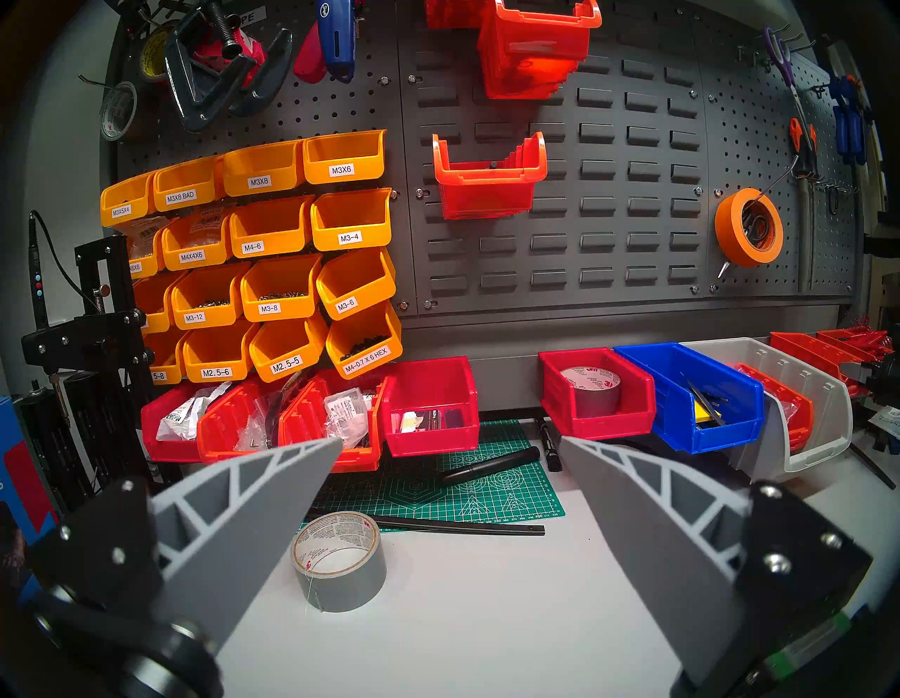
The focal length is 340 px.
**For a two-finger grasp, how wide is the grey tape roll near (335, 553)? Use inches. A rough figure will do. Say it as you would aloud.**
Three inches.

